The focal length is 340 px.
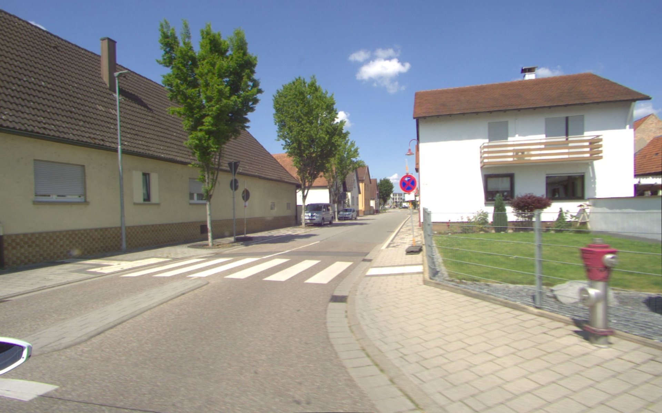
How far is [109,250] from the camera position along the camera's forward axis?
12679 millimetres

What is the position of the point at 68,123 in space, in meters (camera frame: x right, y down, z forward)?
(-9.06, -2.98, 11.66)

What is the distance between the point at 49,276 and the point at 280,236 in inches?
468

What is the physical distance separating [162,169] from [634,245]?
58.2ft

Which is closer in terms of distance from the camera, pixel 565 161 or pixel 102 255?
pixel 102 255

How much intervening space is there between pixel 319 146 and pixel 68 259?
17.2 m

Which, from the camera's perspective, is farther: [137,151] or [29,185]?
[137,151]

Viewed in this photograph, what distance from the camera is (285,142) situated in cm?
2494

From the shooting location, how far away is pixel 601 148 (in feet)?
51.4

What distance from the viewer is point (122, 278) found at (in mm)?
8172

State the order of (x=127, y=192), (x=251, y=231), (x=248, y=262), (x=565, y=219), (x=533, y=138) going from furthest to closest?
1. (x=251, y=231)
2. (x=533, y=138)
3. (x=565, y=219)
4. (x=127, y=192)
5. (x=248, y=262)

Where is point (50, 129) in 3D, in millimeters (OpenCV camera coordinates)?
(-8854, -2513, 10672)

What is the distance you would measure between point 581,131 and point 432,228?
15365 millimetres

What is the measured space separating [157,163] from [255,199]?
30.3ft

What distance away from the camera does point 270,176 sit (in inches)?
1028

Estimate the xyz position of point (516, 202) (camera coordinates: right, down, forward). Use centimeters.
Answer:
(885, -47, 1620)

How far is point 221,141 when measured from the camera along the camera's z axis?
46.4 ft

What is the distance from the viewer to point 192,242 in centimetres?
1610

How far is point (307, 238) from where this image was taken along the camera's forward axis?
710 inches

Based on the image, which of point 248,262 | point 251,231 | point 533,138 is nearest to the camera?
point 248,262

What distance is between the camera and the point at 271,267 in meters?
9.12

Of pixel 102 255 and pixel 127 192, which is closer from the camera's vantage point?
pixel 102 255

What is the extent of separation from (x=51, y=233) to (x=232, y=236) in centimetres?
928
